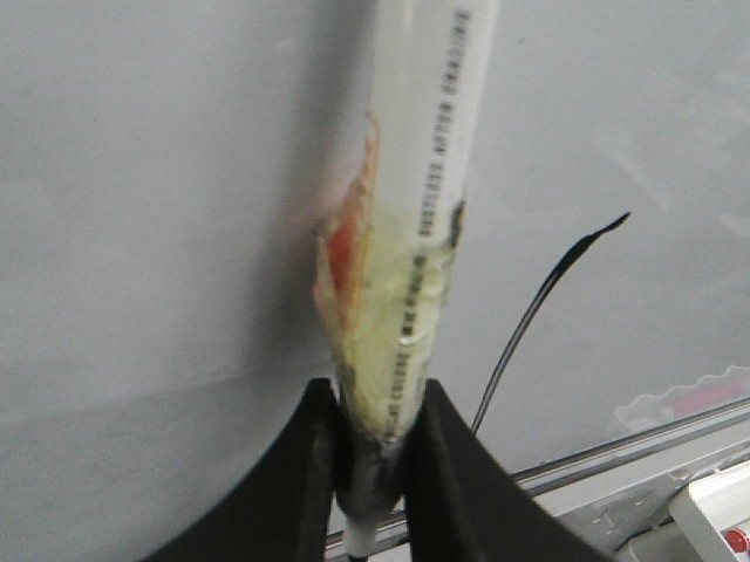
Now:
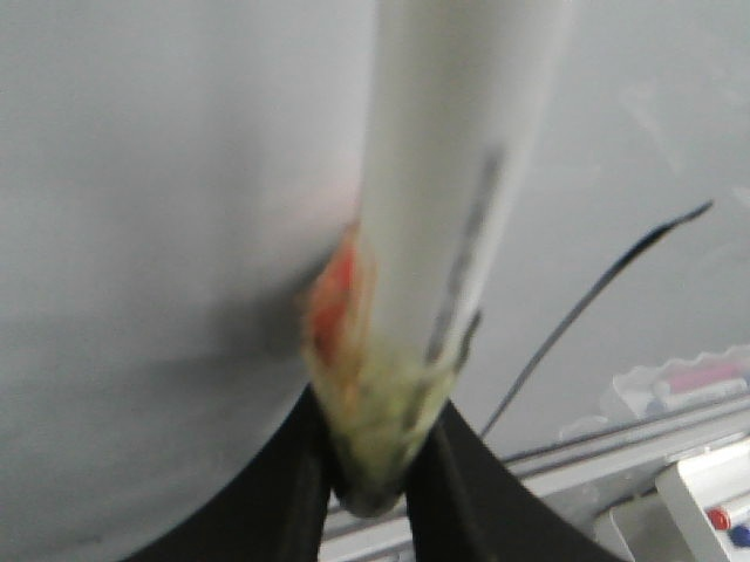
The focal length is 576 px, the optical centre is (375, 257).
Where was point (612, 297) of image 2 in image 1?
[560, 306]
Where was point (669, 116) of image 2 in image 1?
[562, 138]
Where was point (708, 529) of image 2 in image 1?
[726, 551]
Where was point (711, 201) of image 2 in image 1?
[629, 210]
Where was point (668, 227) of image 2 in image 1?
[593, 238]
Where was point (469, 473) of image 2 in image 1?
on the gripper
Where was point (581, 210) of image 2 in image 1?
[505, 224]
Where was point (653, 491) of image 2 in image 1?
[670, 520]
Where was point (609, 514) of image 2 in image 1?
[629, 547]
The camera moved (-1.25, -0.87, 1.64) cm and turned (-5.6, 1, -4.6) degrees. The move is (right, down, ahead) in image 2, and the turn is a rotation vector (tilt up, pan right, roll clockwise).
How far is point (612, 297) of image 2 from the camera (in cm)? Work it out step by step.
Same point in image 1: (560, 306)
Lens distortion: small
Without the rotation = (560, 306) rotated by (5.6, -1, 4.6) degrees = (546, 264)
Disparity in x = 546 − 612 = -66 px
Pixels from centre = 546 − 375 = 171 px
Depth = (focal length × move right − pixels from centre × move ahead) / disparity = (576 × (-1.25) − 171 × 1.64) / (-66) = (-720 − 280.44) / (-66) = -1000.44 / (-66) = 15.2 cm
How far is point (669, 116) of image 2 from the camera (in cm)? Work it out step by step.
Same point in image 1: (562, 138)
Lens distortion: small
Without the rotation = (562, 138) rotated by (5.6, -1, 4.6) degrees = (567, 94)
Disparity in x = 567 − 669 = -102 px
Pixels from centre = 567 − 375 = 192 px
Depth = (focal length × move right − pixels from centre × move ahead) / disparity = (576 × (-1.25) − 192 × 1.64) / (-102) = (-720 − 314.88) / (-102) = -1034.88 / (-102) = 10.1 cm
